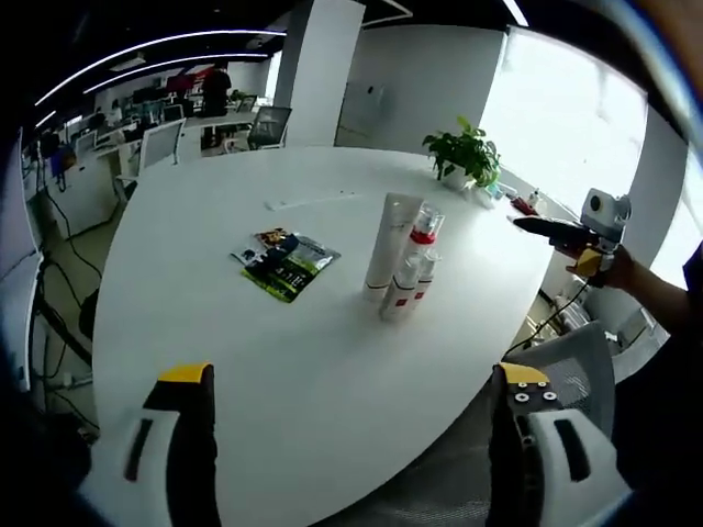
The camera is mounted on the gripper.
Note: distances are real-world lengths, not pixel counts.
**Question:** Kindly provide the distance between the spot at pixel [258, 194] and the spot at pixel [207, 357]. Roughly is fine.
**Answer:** 48 centimeters

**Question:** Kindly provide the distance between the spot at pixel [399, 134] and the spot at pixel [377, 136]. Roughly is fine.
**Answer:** 40 centimeters

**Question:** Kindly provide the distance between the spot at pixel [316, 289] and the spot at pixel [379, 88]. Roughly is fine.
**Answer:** 350 centimeters

